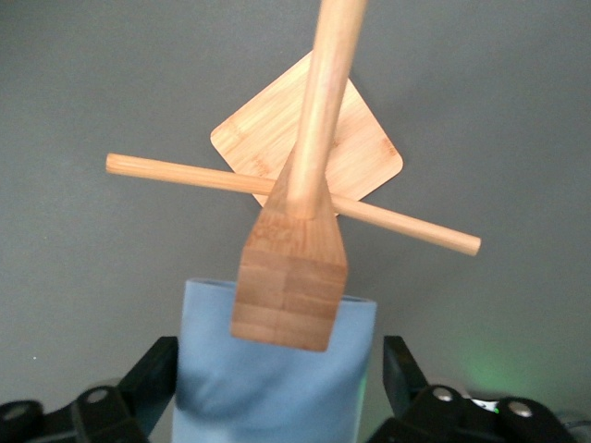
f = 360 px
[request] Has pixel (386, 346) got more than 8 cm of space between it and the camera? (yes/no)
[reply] yes
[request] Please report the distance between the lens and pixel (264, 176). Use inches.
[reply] 15.8
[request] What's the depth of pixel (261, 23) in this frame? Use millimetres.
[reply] 367
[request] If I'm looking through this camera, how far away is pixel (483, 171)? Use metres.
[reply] 0.403
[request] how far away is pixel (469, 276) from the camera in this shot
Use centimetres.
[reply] 44.1
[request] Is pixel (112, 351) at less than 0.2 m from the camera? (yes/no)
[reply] no
